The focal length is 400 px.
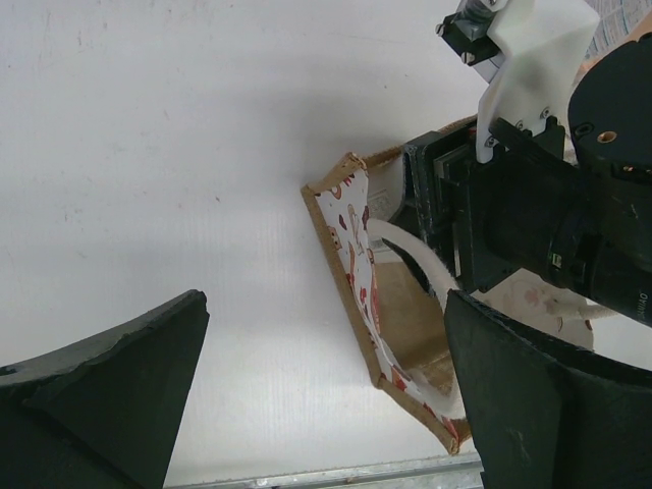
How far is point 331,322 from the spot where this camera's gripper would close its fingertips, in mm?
262

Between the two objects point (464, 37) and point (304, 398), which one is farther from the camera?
point (304, 398)

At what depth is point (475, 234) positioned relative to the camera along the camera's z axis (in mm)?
209

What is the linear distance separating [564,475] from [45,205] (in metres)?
0.411

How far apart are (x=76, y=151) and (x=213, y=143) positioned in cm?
12.0

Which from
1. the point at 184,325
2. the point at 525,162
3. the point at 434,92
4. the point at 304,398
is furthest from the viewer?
the point at 434,92

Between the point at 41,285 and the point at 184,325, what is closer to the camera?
the point at 184,325

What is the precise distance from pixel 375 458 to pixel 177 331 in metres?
0.367

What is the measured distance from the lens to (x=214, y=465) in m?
0.381

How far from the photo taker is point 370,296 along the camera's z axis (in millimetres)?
289

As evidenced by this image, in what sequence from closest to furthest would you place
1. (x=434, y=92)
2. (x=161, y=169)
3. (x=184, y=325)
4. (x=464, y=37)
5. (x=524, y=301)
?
(x=184, y=325) < (x=464, y=37) < (x=524, y=301) < (x=161, y=169) < (x=434, y=92)

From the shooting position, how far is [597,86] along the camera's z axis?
114 mm

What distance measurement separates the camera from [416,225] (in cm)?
25.1

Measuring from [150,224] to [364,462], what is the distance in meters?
0.321

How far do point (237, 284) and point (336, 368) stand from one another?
0.430ft

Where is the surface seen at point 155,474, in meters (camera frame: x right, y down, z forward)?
(-0.046, 0.061, 0.106)

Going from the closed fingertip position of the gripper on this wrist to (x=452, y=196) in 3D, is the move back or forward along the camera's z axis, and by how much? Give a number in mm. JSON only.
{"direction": "forward", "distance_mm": 58}

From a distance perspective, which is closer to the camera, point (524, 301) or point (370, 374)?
point (524, 301)

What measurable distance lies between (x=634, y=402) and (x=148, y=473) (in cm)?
10.6

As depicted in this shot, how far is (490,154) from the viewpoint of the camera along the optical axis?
0.633ft

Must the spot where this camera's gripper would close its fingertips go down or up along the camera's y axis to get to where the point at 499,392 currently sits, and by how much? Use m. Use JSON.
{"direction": "down", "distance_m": 0.018}

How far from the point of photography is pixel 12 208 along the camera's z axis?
344 mm

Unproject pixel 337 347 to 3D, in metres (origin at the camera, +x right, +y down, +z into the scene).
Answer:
(0.011, 0.101, 0.407)

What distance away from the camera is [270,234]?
392 millimetres

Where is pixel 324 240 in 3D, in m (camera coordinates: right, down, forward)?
(-0.002, -0.008, 0.398)

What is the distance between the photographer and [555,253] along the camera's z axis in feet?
0.581

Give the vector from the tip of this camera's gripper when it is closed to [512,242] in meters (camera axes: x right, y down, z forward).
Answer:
(0.092, -0.021, 0.048)
